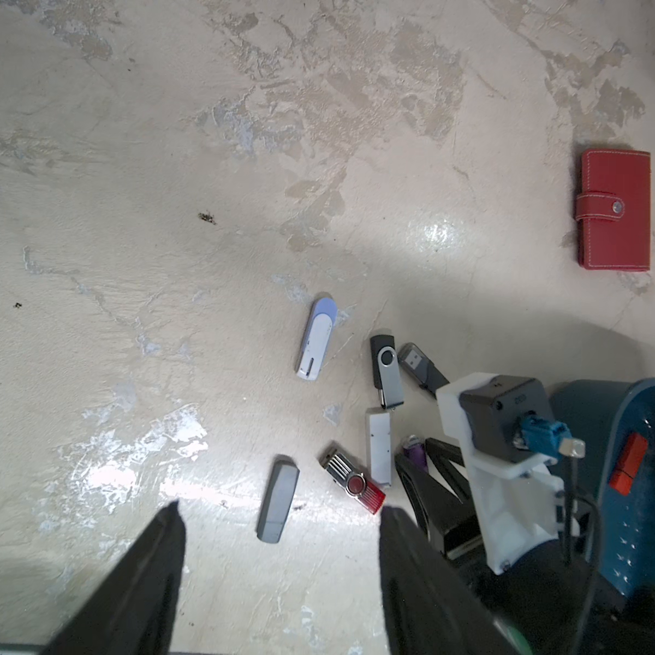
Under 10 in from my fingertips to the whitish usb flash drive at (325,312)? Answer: Yes
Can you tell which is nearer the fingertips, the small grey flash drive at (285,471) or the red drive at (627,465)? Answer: small grey flash drive
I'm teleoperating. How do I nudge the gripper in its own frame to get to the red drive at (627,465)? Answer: Right 12.9 in, down 7.5 in and forward 7.7 in
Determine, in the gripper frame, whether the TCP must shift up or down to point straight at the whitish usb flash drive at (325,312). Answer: Down
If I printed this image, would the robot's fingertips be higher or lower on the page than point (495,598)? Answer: Higher
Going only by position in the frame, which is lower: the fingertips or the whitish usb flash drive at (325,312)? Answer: The fingertips
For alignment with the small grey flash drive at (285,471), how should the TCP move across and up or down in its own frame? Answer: Left 0.2 in and down 5.0 in
